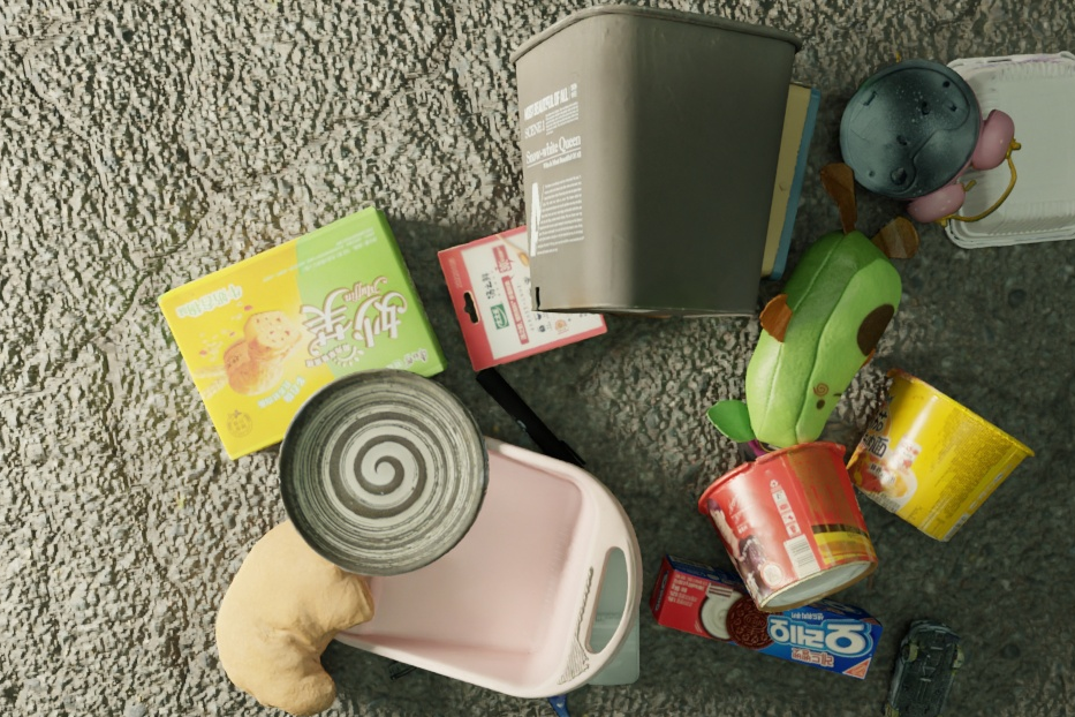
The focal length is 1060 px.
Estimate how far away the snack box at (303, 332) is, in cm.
94.0
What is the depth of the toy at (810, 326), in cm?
91.0
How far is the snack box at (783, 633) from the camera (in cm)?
98.7
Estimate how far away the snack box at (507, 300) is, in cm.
95.8
